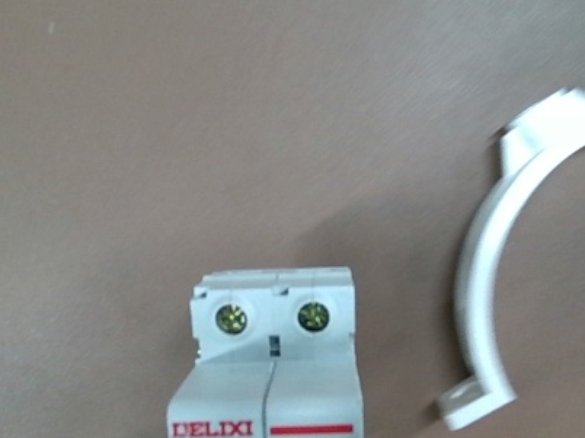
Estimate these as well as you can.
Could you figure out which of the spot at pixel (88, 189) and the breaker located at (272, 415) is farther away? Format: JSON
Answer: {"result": "spot at pixel (88, 189)"}
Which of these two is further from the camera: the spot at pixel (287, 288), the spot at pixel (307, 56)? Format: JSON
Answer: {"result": "spot at pixel (307, 56)"}
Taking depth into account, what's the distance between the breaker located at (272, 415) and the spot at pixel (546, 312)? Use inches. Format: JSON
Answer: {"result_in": 4.7}
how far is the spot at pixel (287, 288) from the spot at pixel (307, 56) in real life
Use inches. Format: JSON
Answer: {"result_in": 3.6}
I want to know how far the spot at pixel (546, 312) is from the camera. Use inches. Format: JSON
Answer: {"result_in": 7.2}
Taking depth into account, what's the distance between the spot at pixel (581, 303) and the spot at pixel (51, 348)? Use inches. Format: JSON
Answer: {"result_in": 7.3}
